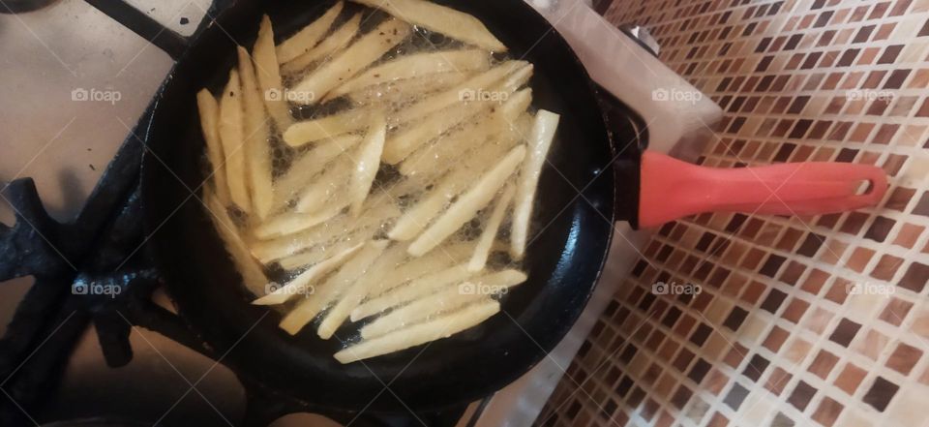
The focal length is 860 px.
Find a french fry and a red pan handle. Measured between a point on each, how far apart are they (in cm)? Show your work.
French fry: at (255, 139), depth ≈ 46.6 cm
Red pan handle: at (753, 188), depth ≈ 43.8 cm
Offset across the image ≈ 26.0 cm
Depth offset = 46.6 - 43.8 = 2.8 cm
Total distance = √(offset across the image² + depth offset²) = √(26.0² + 2.8²) = 26.2 cm
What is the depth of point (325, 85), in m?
0.474
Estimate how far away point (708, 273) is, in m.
0.498
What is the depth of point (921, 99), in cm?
42.8
